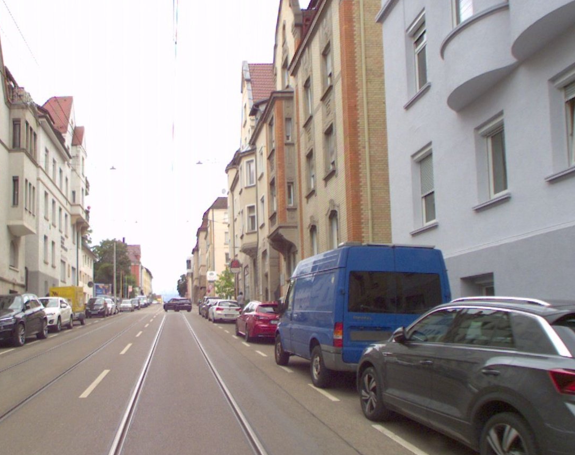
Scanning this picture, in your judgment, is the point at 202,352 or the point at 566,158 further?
the point at 202,352

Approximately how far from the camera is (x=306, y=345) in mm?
9676

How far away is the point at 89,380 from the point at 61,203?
34559mm

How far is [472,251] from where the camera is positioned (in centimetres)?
1137

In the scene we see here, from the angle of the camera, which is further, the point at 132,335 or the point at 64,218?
the point at 64,218

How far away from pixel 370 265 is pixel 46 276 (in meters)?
30.8

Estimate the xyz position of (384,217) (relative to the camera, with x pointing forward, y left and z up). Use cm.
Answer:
(1863, -296, 26)

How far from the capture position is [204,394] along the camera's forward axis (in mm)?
7688

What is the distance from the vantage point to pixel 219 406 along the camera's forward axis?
6902 mm

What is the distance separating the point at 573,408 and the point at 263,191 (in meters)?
31.3

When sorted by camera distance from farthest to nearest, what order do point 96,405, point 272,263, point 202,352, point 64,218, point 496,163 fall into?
point 64,218, point 272,263, point 202,352, point 496,163, point 96,405

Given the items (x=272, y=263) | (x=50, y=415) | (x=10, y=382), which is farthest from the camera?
(x=272, y=263)

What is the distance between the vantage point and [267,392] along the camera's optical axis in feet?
26.8

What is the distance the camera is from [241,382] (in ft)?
29.1

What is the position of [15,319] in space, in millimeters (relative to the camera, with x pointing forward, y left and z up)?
(14436, 8402, -2724)

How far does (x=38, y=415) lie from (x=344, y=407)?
4.14m

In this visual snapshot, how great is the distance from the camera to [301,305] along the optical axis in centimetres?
1019

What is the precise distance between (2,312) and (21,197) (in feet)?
45.3

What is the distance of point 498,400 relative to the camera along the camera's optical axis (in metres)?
4.60

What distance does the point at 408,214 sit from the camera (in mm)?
14410

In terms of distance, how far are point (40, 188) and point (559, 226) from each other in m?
32.0

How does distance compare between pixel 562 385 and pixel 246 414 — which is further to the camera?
pixel 246 414

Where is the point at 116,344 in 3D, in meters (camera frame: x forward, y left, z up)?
(15.63, 5.50, -3.64)
